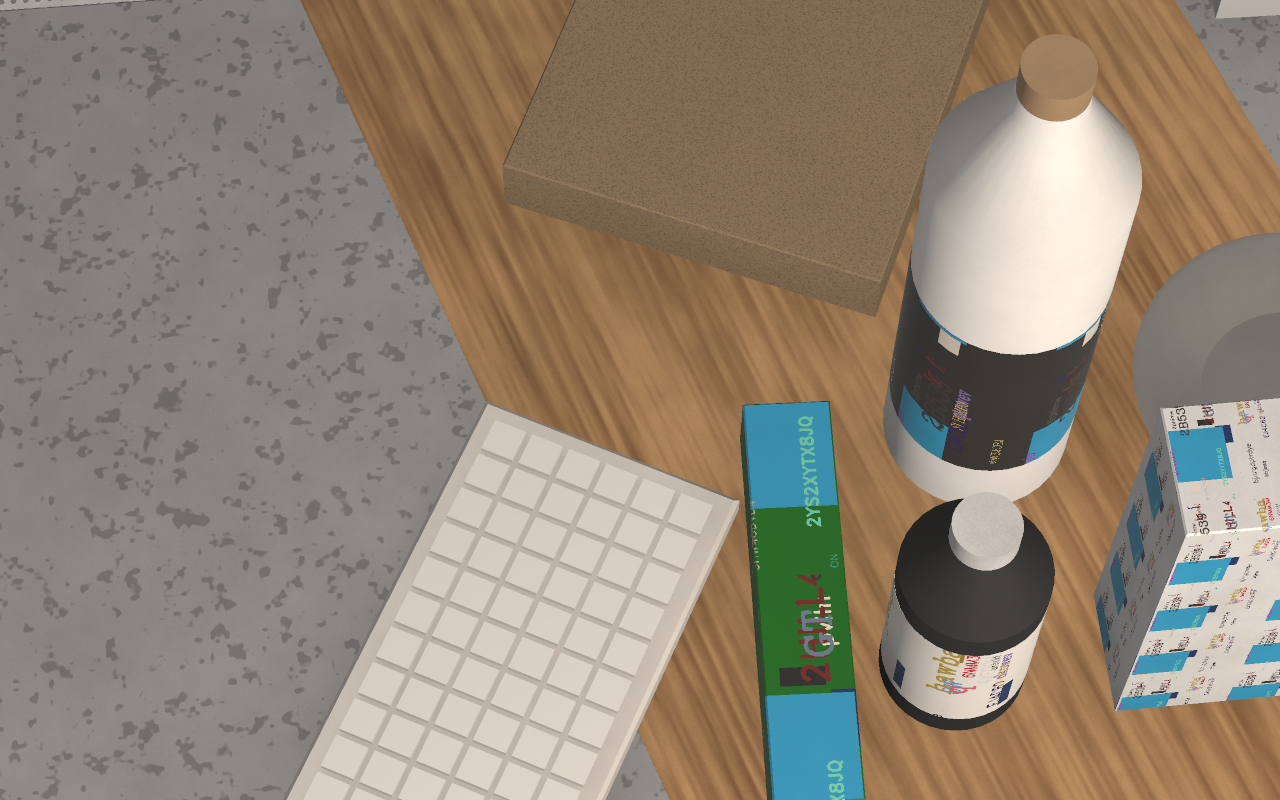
So how far away from us is the bottle at (x=1009, y=277) in this picture?
[1] 1.87 m
[2] 1.24 m
Answer: [2]
Report the depth value at the surface at (x=639, y=222).
[1] 3.16 m
[2] 1.48 m
Answer: [2]
camera to the surface at (x=911, y=667) distance pls
[1] 2.84 m
[2] 1.35 m
[3] 5.97 m
Answer: [2]
What's the z-distance of the surface at (x=154, y=793) from the camera?
[1] 0.85 m
[2] 0.53 m
[3] 2.22 m
[4] 1.37 m
Answer: [4]
what depth is the surface at (x=998, y=669) at
[1] 3.42 m
[2] 2.13 m
[3] 1.33 m
Answer: [3]
